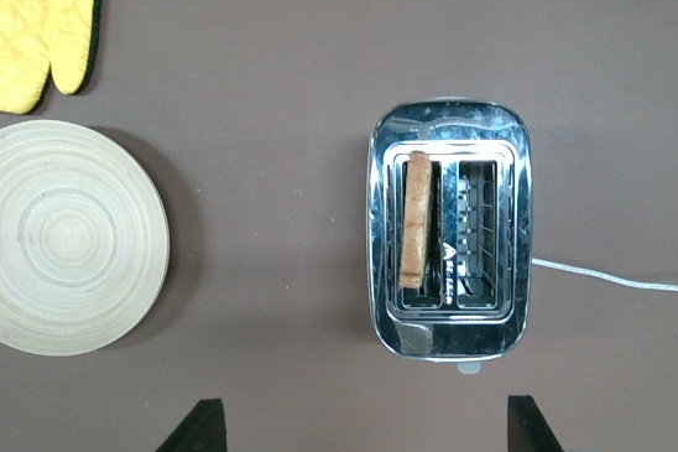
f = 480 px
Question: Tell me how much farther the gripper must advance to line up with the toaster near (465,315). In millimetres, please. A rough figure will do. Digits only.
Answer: 286

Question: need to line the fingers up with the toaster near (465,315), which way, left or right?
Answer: right

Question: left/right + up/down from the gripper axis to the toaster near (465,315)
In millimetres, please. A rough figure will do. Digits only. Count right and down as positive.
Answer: [77, 53]

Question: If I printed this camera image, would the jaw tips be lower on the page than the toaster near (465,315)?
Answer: yes

